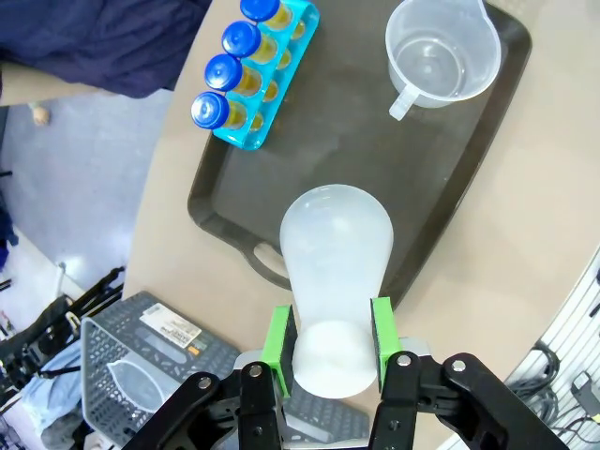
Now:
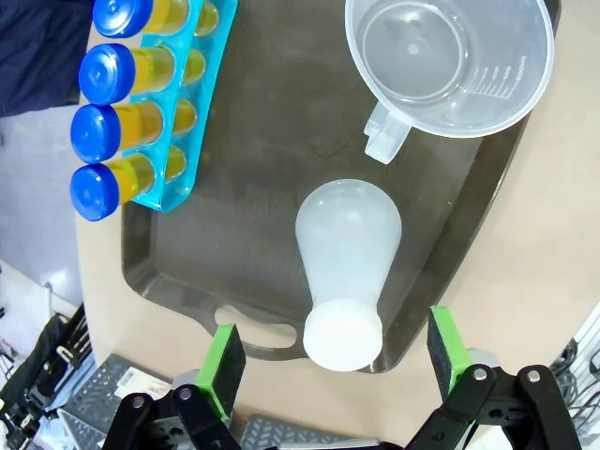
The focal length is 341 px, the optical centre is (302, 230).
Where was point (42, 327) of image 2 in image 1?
[46, 305]
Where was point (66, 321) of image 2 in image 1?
[71, 302]
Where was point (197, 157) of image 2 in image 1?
[270, 122]
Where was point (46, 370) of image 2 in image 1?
[48, 333]
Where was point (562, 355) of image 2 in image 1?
[545, 371]
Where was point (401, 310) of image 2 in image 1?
[402, 265]
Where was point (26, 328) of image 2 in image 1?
[29, 304]
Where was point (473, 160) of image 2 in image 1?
[463, 150]
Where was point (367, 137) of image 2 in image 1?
[390, 124]
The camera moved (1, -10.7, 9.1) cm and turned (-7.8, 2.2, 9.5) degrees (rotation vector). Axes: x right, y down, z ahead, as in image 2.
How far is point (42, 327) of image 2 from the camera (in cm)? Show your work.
In image 1: (46, 305)
Lens distortion: too large to triangulate
Depth ~ 198.3 cm
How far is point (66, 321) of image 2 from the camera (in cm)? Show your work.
In image 1: (71, 302)
Lens distortion: too large to triangulate
Depth ~ 185.3 cm
